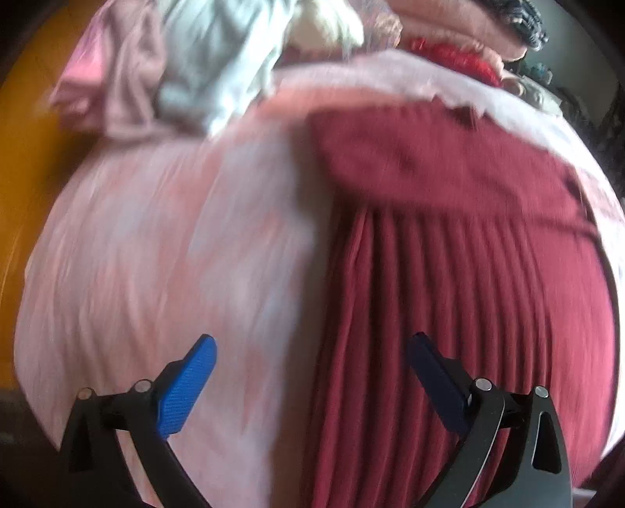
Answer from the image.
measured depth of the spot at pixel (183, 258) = 19.4 centimeters
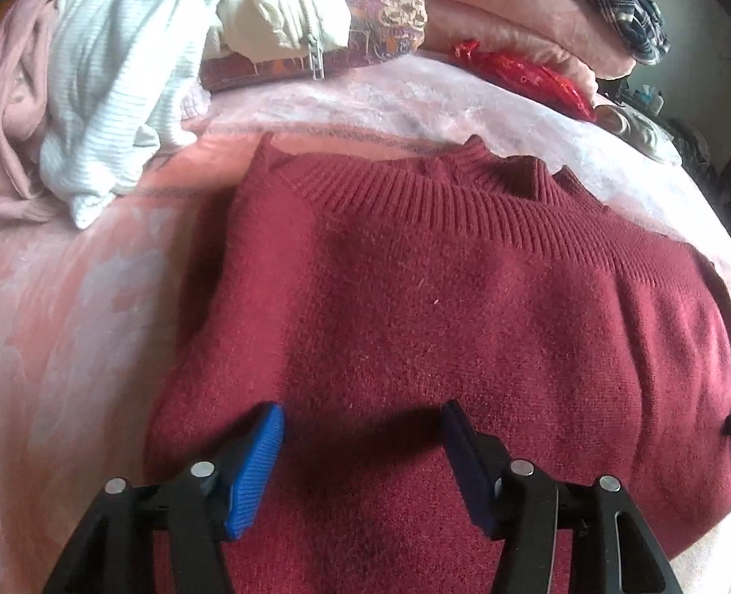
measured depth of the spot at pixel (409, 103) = 32.6 centimeters
